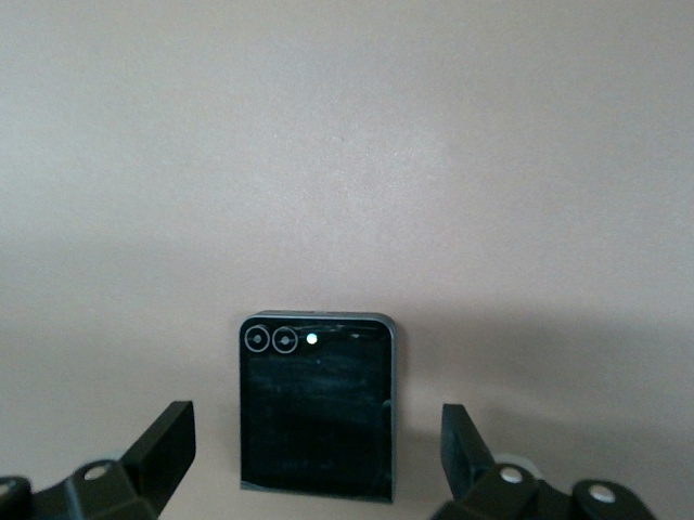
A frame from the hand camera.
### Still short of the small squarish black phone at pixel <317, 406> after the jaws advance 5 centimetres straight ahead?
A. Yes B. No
B. No

